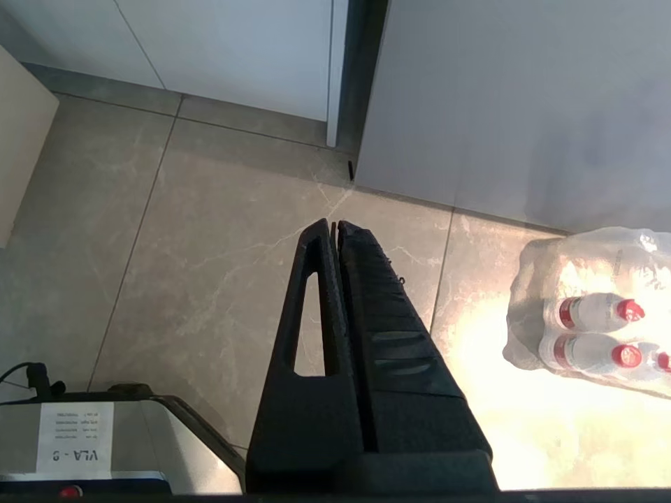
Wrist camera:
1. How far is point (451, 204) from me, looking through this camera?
about 0.83 m
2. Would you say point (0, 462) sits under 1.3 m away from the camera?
yes
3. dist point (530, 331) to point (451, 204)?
about 0.27 m
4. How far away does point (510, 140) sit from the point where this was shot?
about 0.60 m
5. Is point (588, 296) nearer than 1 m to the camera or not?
yes
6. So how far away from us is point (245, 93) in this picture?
about 0.76 m
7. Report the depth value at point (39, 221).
about 0.83 m
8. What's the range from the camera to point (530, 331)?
about 0.83 m
